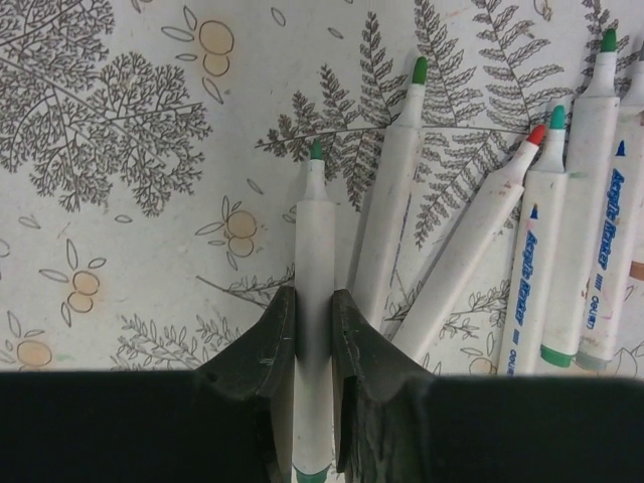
> Tell me the distance from the camera to pixel <388, 191>.
139 mm
> For this image, is pixel <396, 25> less than 200 mm away from the camera? Yes or no?
yes
> Report the depth value at pixel <157, 307>.
157 mm
> distance camera pixel <508, 442>
32 mm
> Let me know the depth of pixel <224, 337>.
161 mm
> What's the as-the-crow-flies distance from pixel <410, 313> to pixel <508, 442>?
126 mm
> distance pixel <224, 337> and pixel <388, 191>
80 mm
